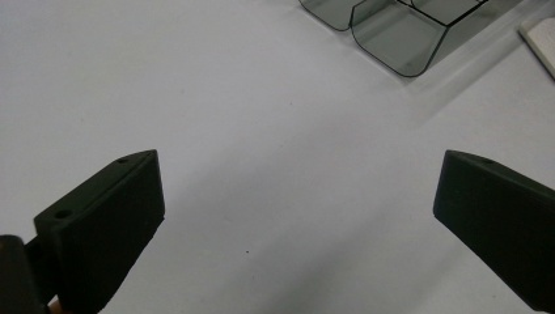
**I'd like to know the distance between the box at (399, 33) and pixel (196, 105). Reply in plain English.**
Roughly 15.2 cm in a straight line.

**Does pixel (136, 199) appear deeper in the image than pixel (196, 105)? Yes or no?**
No.

**what is distance of the box at (399, 33) to the camera
Reply in plain English.**
Roughly 20.2 cm from the viewpoint.

**How far into the scene is pixel (443, 139), counting from the camera? Reply in plain English.**
Close to 16.2 cm.

**How far off is pixel (385, 140) from whoever took this picture? Reply in plain English.**
That's 16.4 cm.

**Checking: how far is pixel (203, 102) from my camera right now? Reply in plain English.**
18.6 cm.

**What is the direct line distance between pixel (482, 141) and pixel (166, 151)? Reply in plain English.**
The distance is about 18.3 cm.

